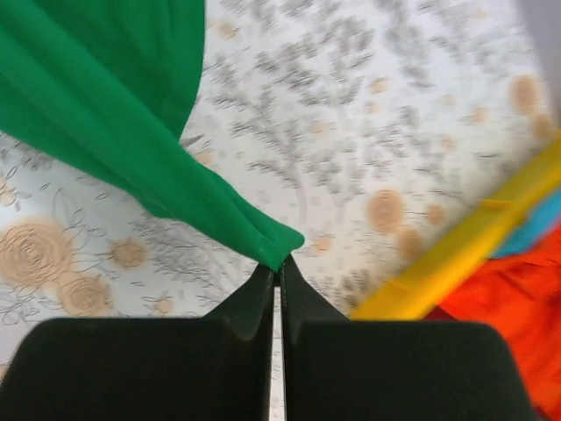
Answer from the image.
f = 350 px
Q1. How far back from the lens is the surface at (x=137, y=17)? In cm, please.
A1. 21.7 cm

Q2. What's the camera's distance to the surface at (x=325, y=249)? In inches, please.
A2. 11.3 in

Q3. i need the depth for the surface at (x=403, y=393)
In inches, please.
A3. 1.2 in

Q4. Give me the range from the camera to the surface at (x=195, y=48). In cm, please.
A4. 23.6 cm

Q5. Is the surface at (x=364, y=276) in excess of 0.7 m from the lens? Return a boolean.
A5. false

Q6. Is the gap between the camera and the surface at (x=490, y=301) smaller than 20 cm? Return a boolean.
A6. false

